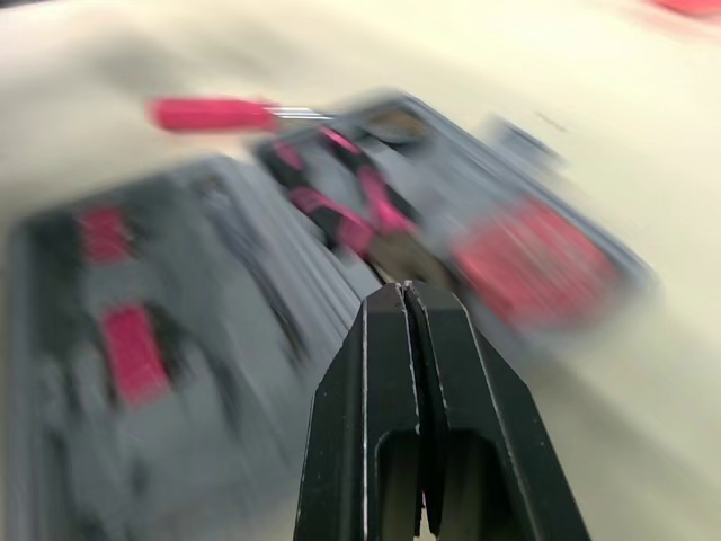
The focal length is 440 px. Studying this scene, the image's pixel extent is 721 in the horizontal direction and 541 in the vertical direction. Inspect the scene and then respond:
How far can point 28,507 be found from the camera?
5.43 inches

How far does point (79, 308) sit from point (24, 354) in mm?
26

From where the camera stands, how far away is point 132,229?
0.731 ft

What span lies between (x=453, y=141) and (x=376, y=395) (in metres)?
0.222

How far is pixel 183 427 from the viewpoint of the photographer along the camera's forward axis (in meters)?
0.158

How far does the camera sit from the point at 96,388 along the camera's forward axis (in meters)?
0.166

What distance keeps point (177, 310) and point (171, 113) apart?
0.479 ft

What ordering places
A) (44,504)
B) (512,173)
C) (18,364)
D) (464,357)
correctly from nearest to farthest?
(464,357) → (44,504) → (18,364) → (512,173)

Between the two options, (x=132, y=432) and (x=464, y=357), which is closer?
(x=464, y=357)

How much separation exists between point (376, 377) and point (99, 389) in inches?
5.77

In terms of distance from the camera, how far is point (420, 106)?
0.287m

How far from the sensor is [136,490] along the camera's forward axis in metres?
0.145

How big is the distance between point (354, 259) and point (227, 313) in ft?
0.194

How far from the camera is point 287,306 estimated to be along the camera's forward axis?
185 millimetres

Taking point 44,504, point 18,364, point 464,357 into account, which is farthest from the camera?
point 18,364

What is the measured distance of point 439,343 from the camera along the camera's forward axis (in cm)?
6.8

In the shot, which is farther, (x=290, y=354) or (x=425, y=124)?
(x=425, y=124)

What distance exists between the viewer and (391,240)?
204mm

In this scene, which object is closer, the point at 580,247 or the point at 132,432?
the point at 132,432

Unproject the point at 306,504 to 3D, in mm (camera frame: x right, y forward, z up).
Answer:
(-6, 54, -29)

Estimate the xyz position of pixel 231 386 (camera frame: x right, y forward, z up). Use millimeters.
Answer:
(-48, 166, -43)

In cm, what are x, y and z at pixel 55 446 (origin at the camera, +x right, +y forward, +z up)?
(-10.5, 15.2, -6.1)

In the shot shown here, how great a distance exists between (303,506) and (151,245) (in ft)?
0.629
